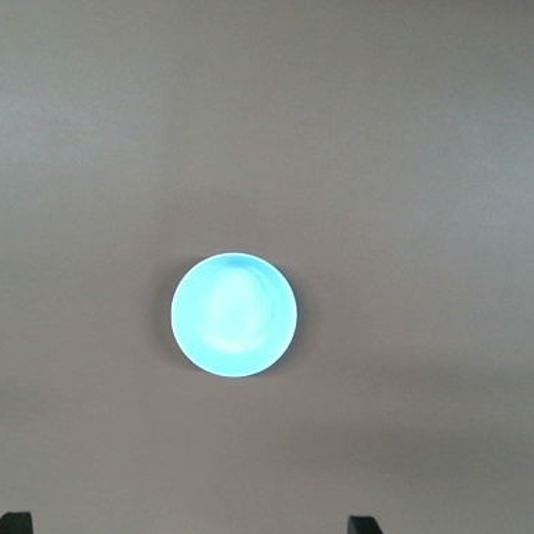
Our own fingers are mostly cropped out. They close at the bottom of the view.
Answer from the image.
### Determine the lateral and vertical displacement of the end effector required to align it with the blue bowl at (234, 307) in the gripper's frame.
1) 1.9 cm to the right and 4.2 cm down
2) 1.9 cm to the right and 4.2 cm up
2

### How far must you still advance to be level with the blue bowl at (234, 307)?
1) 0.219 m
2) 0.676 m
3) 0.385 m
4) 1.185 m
3

